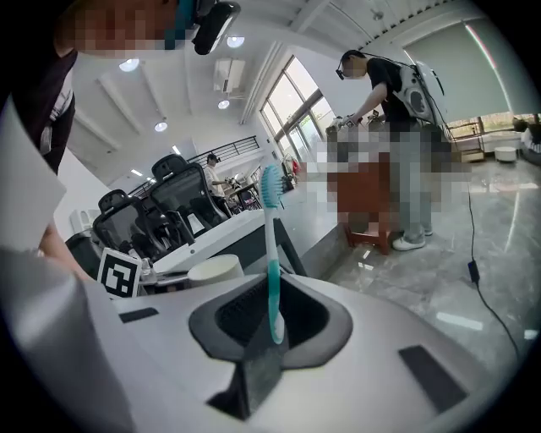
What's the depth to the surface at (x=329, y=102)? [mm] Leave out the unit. 2622
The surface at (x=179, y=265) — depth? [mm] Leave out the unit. 270
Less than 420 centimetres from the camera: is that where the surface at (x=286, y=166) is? No.
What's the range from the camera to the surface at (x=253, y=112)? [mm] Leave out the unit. 5369
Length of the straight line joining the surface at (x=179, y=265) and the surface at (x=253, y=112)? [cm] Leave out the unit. 732.8
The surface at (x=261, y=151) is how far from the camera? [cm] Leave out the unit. 646.8
